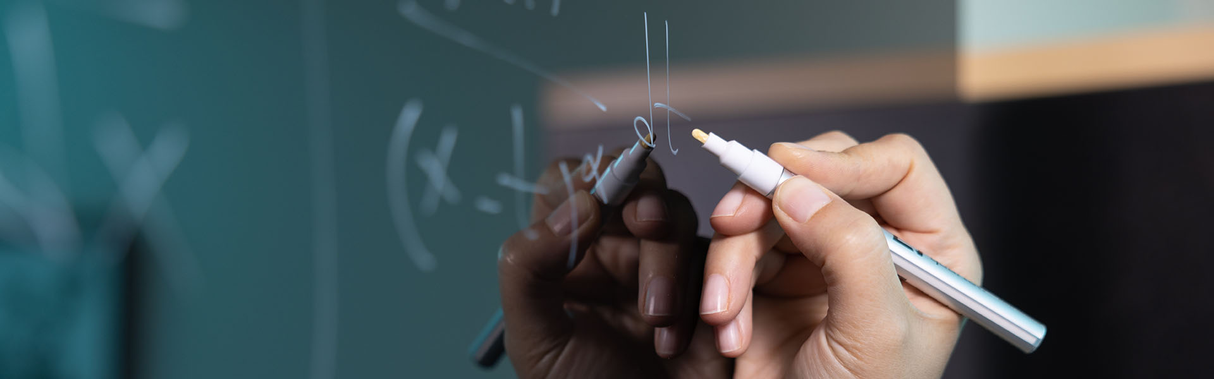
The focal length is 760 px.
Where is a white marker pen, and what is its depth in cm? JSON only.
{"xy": [901, 252], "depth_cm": 24.4}
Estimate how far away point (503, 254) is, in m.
0.224
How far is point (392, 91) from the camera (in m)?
0.193
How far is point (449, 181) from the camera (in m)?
0.203
